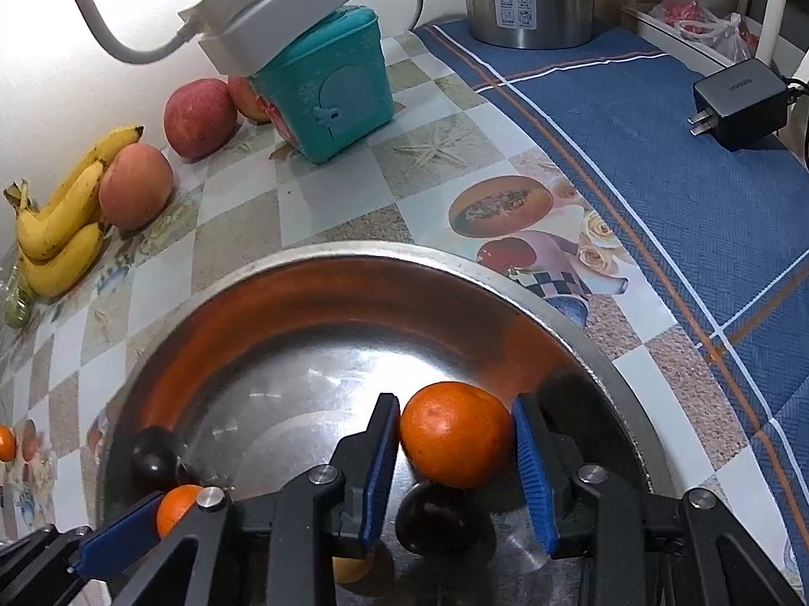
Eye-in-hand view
For the steel bowl at column 278, row 363 to be centred across the width of the image, it must move to the right.
The orange at column 456, row 429 is the target; the vertical direction the teal box at column 326, row 85 needs to travel in the image is down.
The photo shows the orange at column 456, row 429, relative to the teal box at column 326, row 85, on the right.
the depth move for the steel bowl at column 278, row 363 to reach the orange at column 456, row 429, relative to the camera, is closer
Relative to the teal box at column 326, row 85, the orange at column 456, row 429 in camera depth is closer.
